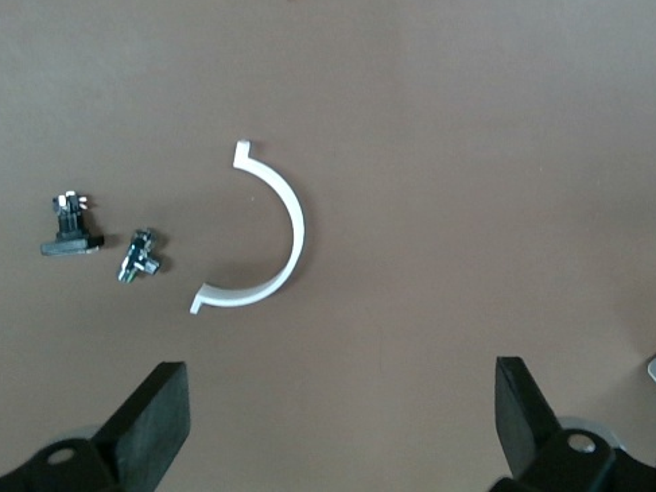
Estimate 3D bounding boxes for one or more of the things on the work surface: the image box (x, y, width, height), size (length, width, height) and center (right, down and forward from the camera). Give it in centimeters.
1. black metal connector: [117, 228, 45, 55]; [6.2, 3.7, 1.6]; [-19.5, 1.2, 58.7] cm

